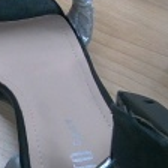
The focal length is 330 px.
How far from the camera would you say point column 63, row 0 is? In cm, please. Format: JSON
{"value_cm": 26.7}
distance from camera to point column 132, row 131? In cm, please. Format: JSON
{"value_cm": 9.1}
Taking 5 centimetres as the threshold, is point column 153, row 159 beyond it from the camera? Format: JSON
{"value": true}
How far does point column 113, row 30 lie from the point of view of this shot? In cm, please. Format: JSON
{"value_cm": 25.2}
Work out how far point column 120, row 62 is from the camera's viewpoint. In cm, please. Format: JSON
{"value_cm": 23.3}
Of point column 15, row 132 and point column 101, row 57, is the latter farther from the camera? Format: JSON
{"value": true}
Judging from the image, how far is point column 153, row 159 from point column 132, row 131? In cm, please. Format: JSON
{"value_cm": 1.1}
Using depth, how far is point column 63, row 0 from point column 15, row 132? In cm, please. Format: JSON
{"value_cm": 12.6}
